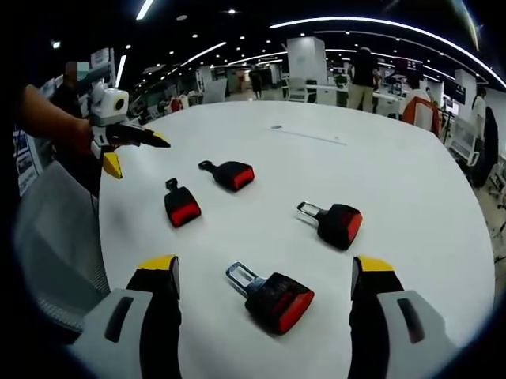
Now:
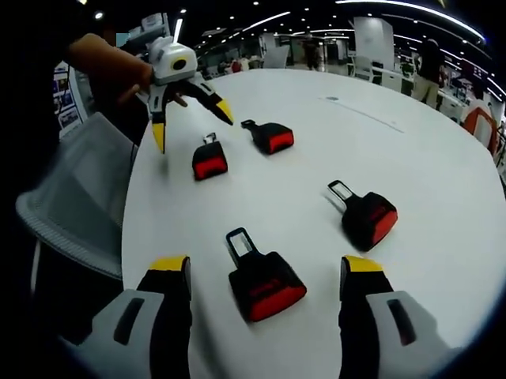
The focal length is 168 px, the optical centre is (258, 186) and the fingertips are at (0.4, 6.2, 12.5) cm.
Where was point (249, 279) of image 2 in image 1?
[264, 300]
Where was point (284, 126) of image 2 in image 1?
[243, 163]
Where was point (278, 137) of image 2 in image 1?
[241, 175]
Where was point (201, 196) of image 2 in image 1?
[184, 242]
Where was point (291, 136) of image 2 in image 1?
[251, 171]
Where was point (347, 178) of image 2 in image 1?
[310, 198]
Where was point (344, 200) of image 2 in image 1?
[314, 217]
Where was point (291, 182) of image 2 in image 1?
[263, 213]
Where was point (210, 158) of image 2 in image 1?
[183, 204]
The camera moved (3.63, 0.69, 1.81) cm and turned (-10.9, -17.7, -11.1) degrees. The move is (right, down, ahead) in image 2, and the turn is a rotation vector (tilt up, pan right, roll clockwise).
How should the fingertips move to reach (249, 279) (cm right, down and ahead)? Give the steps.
Same point in image 1: (264, 300)
Lens distortion: large, but it has little effect on this depth
With the camera's turn undone = (264, 300) rotated by (10.9, 17.7, 11.1) degrees = (296, 265)
Shift in x = 296 - 249 = 47 px
Pixels from centre = 296 - 258 = 38 px
Depth = (focal length * move right - pixels from centre * move ahead) / shift = (168 * 3.63 - 38 * 1.81) / 47 = (609.84 - 68.78) / 47 = 541.06 / 47 = 11.5 cm
Right of the camera ≈ -0.7 cm
Down from the camera ≈ 7.2 cm
Offset = (right, down, depth) - fingertips = (-0.7, 7.2, 11.5) - (0.4, 6.2, 12.5) = (-1.1, 1.0, -1.0) cm
Between the fingers? maybe
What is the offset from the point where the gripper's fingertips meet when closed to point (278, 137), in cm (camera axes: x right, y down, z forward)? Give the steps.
Same point in image 1: (241, 175)
Lens distortion: small
With the camera's turn undone = (241, 175) rotated by (10.9, 17.7, 11.1) degrees = (299, 143)
Shift in x = 299 - 278 = 21 px
Pixels from centre = 299 - 258 = 41 px
Depth = (focal length * move right - pixels from centre * move ahead) / shift = (168 * 3.63 - 41 * 1.81) / 21 = (609.84 - 74.21) / 21 = 535.63 / 21 = 25.5 cm
Right of the camera ≈ 3.2 cm
Down from the camera ≈ -7.6 cm
Offset = (right, down, depth) - fingertips = (3.2, -7.6, 25.5) - (0.4, 6.2, 12.5) = (2.8, -13.8, 13.0) cm
Between the fingers? no
